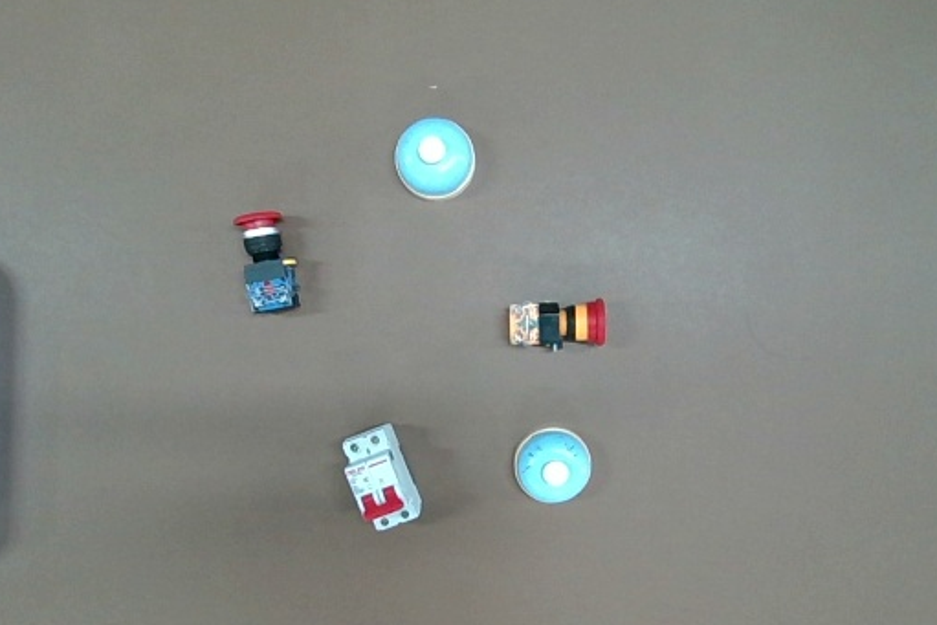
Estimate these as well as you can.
Please estimate the real-world length of the white circuit breaker, taking its longest visible dimension. Give it in cm. A rough figure will do.
=> 7 centimetres
Please tell me the depth of the white circuit breaker as seen from the camera. Give it in cm. A rough figure will do.
=> 54 centimetres
What's the actual width across the white circuit breaker (cm)? A rough figure will do.
=> 5 centimetres
